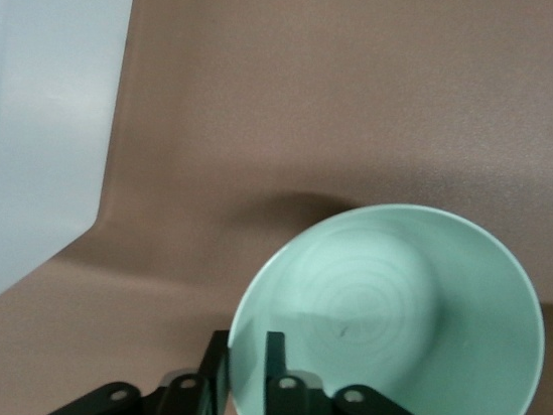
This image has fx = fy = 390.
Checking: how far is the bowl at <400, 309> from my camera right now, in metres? Its depth is about 0.180 m.
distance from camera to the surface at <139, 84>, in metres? About 0.169 m.
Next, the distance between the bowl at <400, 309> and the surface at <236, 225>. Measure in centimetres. Best guess: 8.6 cm.
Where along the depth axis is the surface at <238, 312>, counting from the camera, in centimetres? Somewhere near 14.2 cm.
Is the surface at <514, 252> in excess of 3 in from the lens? yes
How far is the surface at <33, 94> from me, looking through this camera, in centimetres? 10.1 cm, roughly.
